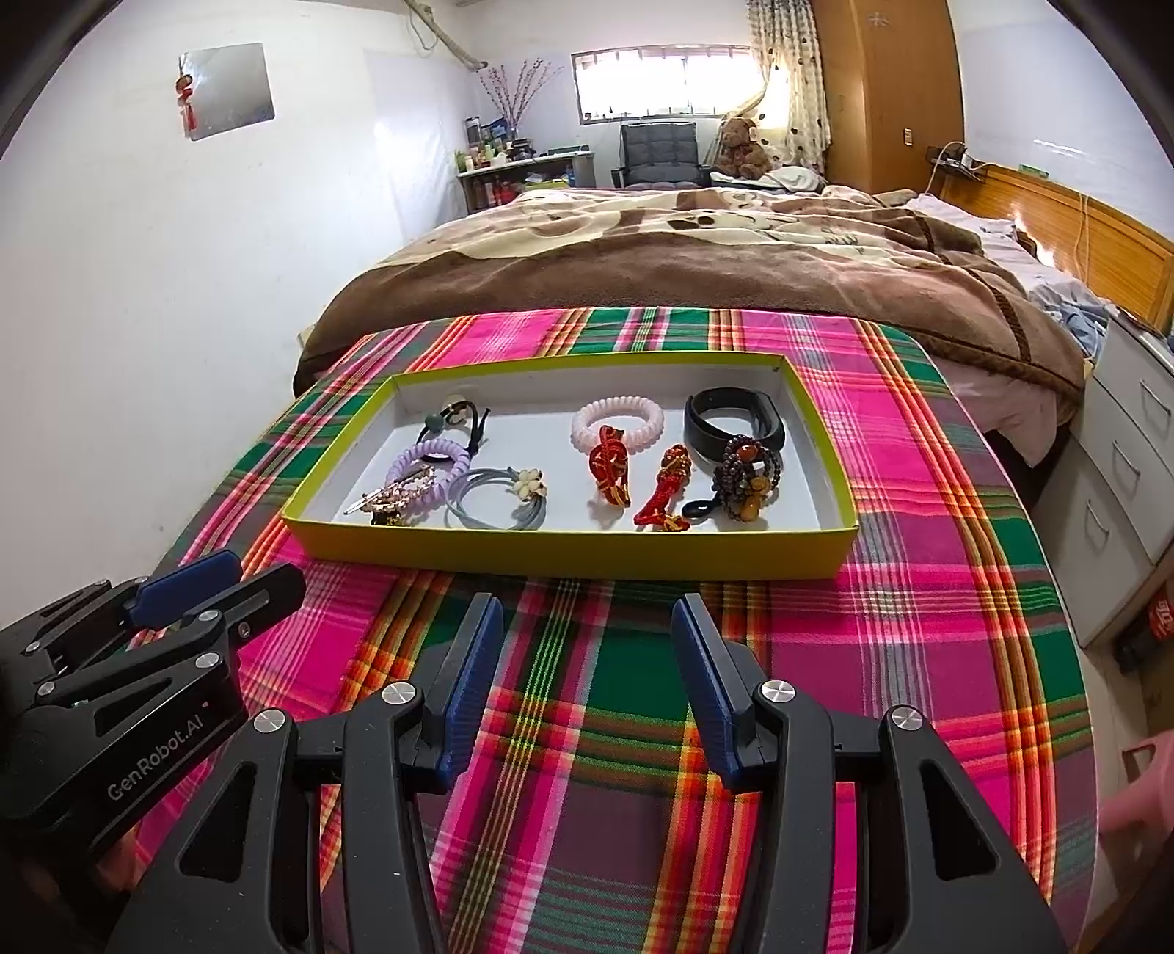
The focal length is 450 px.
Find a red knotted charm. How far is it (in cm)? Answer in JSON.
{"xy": [609, 455], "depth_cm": 21.7}
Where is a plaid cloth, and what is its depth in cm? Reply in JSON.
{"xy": [588, 829], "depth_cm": 11.9}
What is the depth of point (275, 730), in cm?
5.9
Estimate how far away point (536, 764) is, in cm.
13.9
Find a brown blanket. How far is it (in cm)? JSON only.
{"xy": [907, 269], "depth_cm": 68.5}
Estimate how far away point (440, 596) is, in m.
0.199
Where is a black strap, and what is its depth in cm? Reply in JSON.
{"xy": [706, 439], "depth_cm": 23.3}
